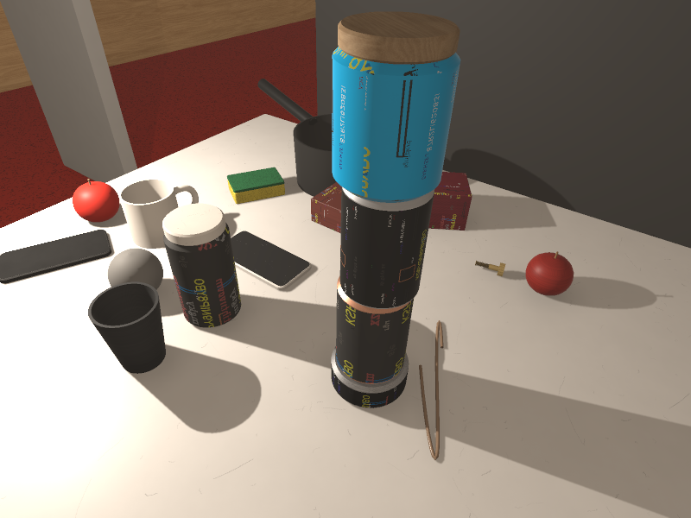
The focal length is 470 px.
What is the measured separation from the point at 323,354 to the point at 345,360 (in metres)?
0.089

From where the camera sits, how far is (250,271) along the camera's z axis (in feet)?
2.173

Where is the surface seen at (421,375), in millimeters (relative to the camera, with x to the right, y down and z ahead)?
(86, 133, 531)

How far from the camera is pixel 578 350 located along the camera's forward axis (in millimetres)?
570

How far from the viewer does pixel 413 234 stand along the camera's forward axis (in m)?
0.365

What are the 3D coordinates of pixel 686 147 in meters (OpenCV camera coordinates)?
(0.629, -0.206, 0.863)

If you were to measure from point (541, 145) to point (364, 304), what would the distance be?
0.784 meters

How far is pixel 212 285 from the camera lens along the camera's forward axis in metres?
0.542

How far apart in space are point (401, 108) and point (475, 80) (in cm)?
82.9

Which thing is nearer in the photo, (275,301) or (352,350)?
(352,350)

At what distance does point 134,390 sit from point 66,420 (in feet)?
0.223

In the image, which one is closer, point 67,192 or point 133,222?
point 133,222

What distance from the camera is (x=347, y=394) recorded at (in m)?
0.494

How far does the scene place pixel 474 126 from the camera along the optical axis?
1080mm

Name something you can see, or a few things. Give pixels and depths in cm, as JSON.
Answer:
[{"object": "cup", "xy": [136, 337], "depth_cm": 48.8}, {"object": "can", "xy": [370, 339], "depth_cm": 43.7}, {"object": "phone", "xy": [53, 255], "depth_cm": 68.0}, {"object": "sponge", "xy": [256, 185], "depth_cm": 81.2}]

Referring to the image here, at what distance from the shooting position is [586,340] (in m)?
0.583

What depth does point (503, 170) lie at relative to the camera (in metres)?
1.094

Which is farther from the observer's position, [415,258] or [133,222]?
[133,222]
